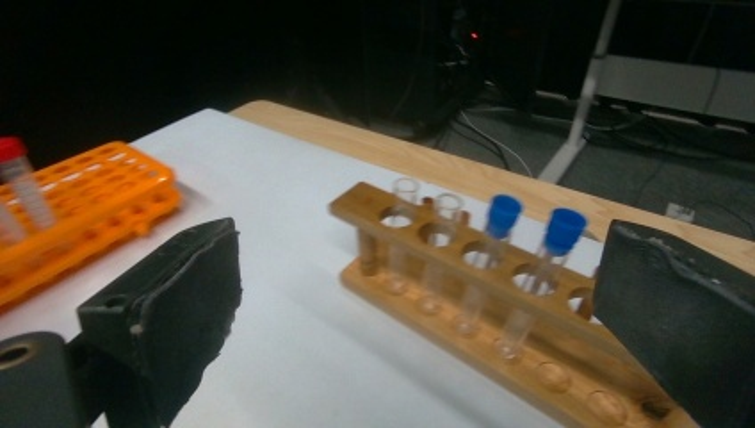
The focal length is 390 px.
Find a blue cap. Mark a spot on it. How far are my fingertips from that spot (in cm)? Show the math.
Where the fingertips would meet: at (407, 236), depth ≈ 11.2 cm
Blue cap: at (567, 223), depth ≈ 17.8 cm
Forward = object depth − fingertip depth = 17.8 − 11.2 = 6.6 cm
Right of the fingertips ≈ 7.9 cm
Down from the fingertips ≈ -0.2 cm
Total distance = √(forward² + right² + down²) = √(6.6² + 7.9² + (-0.2)²) = 10.3 cm
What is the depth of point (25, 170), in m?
0.29
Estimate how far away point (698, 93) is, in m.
1.30
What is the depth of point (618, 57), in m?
1.38
